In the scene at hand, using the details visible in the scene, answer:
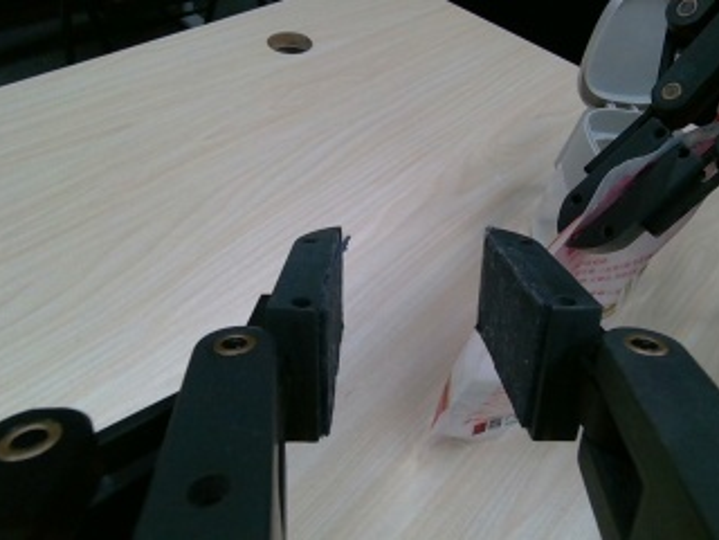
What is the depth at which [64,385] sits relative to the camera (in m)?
0.281

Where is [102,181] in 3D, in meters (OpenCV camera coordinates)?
(-0.197, -0.068, 0.383)

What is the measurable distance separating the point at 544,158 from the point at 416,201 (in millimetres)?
146

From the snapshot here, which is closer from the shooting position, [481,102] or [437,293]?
[437,293]

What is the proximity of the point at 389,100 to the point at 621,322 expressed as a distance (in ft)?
0.980

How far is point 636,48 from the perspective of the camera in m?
0.303

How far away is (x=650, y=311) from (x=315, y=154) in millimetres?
294

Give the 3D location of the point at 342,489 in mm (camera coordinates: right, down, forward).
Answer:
(-9, 116, 258)

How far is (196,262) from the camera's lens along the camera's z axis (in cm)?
34.2

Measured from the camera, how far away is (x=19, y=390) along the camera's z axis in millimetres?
278

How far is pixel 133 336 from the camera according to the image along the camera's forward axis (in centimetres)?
30.4

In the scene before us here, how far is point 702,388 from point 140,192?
1.272ft

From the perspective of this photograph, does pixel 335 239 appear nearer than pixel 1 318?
Yes

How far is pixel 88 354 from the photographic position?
0.294m

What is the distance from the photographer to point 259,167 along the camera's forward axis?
0.409 metres

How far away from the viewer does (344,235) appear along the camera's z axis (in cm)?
37.0

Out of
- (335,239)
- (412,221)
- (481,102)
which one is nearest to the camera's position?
(335,239)
